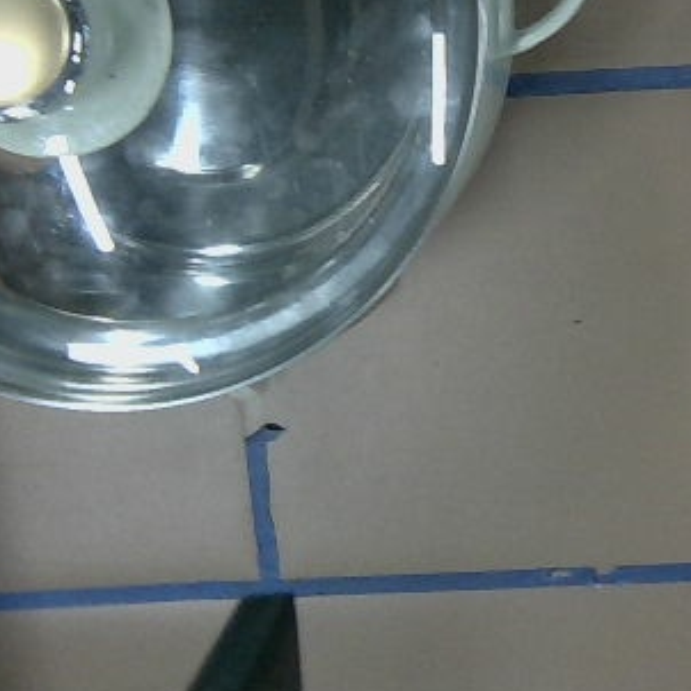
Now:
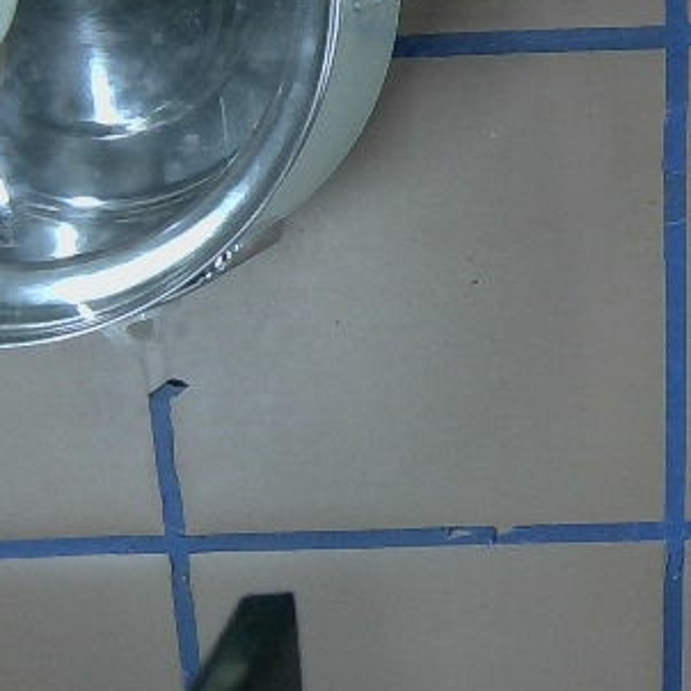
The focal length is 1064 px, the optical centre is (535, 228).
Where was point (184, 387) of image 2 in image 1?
[281, 431]
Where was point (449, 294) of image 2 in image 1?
[551, 334]
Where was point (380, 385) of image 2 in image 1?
[480, 427]
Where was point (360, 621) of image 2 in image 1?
[457, 664]
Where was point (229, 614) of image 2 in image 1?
[324, 659]
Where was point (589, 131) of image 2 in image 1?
out of view
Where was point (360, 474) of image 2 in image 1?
[458, 517]
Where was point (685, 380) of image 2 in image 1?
out of view
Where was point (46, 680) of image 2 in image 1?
out of view
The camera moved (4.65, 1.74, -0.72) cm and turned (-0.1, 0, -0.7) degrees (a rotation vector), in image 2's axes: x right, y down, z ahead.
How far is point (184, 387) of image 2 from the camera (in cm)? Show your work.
In image 1: (281, 431)
Lens distortion: small
Without the rotation = (281, 431) rotated by (0.1, 0, 0.7) degrees = (279, 426)
Parallax in x = 279 - 184 = 95 px
Pixels from centre = 279 - 535 = -256 px
Depth = (focal length * move right - pixels from centre * move ahead) / parallax = (1064 * 4.65 - (-256) * (-0.72)) / 95 = (4947.6 - 184.32) / 95 = 4763.28 / 95 = 50.1 cm
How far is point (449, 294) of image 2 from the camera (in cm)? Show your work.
In image 1: (551, 334)
Lens distortion: small
Without the rotation = (551, 334) rotated by (0.1, 0, 0.7) degrees = (550, 332)
Parallax in x = 550 - 449 = 101 px
Pixels from centre = 550 - 535 = 15 px
Depth = (focal length * move right - pixels from centre * move ahead) / parallax = (1064 * 4.65 - 15 * (-0.72)) / 101 = (4947.6 - (-10.8)) / 101 = 4958.4 / 101 = 49.1 cm
